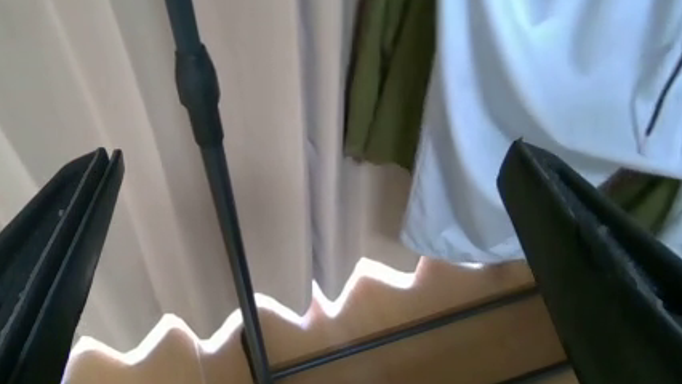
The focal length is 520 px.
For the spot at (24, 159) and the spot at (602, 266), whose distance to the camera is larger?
It's the spot at (24, 159).

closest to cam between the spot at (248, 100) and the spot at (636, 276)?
Closer: the spot at (636, 276)

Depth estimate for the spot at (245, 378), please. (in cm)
108.8 centimetres from the camera.

